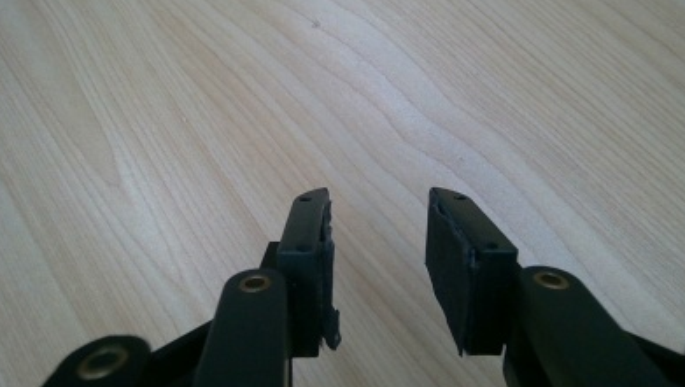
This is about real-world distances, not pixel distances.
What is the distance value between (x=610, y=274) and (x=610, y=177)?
0.040 meters

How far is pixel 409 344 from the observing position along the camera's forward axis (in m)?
0.140

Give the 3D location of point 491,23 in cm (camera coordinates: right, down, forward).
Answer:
(6.9, -7.9, 17.5)

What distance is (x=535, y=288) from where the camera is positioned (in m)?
0.067

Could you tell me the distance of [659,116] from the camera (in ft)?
0.529

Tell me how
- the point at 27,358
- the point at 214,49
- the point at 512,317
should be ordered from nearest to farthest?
the point at 512,317, the point at 27,358, the point at 214,49

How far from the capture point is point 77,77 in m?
0.171

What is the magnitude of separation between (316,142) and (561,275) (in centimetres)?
11.1

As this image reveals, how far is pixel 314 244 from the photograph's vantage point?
0.248ft

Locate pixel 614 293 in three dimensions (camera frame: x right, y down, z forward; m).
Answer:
(0.104, 0.038, 0.143)

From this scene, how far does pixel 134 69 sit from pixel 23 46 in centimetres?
5.6

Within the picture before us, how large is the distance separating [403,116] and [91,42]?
148 millimetres

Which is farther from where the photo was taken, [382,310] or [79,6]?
[79,6]

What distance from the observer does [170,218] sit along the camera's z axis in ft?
0.503

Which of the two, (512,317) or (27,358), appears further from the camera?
(27,358)

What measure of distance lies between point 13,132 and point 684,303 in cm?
28.2

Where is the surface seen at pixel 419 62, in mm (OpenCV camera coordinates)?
(35, -59, 170)

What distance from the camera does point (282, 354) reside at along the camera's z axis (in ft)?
0.178

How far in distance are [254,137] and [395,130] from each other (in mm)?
60

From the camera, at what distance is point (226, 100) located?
167 millimetres

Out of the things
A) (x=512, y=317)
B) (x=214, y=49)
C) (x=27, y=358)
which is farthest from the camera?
(x=214, y=49)

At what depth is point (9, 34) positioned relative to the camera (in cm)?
18.0
